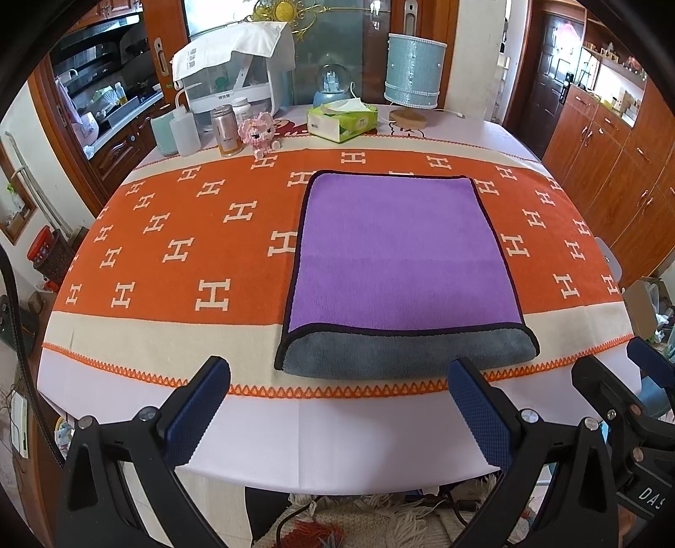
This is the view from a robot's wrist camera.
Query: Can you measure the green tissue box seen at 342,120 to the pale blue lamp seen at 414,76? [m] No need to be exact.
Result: roughly 0.21 meters
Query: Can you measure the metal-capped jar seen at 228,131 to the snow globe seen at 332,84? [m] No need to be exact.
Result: roughly 0.30 meters
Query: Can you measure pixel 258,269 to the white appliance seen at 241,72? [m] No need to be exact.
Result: roughly 0.55 meters
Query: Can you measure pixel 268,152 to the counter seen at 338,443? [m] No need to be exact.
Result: roughly 0.52 meters
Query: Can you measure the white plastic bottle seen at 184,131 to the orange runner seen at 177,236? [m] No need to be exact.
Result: roughly 0.33 meters
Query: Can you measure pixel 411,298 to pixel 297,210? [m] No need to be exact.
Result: roughly 0.21 meters
